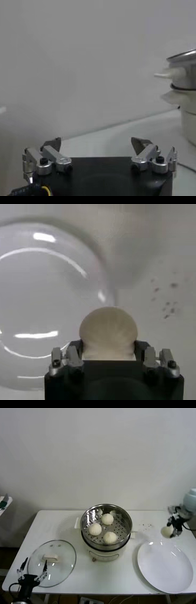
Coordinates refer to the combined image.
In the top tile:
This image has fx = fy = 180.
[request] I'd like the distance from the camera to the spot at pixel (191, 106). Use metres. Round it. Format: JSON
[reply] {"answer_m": 0.40}
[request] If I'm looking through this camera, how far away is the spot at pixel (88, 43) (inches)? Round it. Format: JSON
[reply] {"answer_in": 28}
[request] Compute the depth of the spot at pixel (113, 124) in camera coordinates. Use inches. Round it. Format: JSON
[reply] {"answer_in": 30}
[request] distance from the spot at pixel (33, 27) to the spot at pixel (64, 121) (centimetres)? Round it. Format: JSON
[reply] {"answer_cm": 41}
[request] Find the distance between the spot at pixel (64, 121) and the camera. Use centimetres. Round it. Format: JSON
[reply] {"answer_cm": 75}
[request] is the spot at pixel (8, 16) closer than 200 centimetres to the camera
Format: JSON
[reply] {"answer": true}
